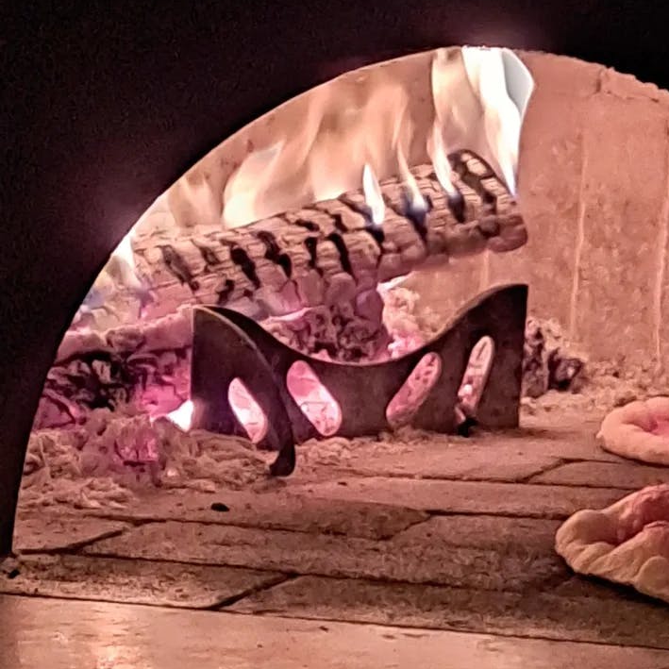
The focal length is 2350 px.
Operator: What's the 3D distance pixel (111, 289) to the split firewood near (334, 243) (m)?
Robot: ~0.19 m
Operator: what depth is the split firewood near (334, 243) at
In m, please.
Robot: Somewhere near 1.94 m.
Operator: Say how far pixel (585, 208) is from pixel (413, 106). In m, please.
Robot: Roughly 0.25 m in a straight line.
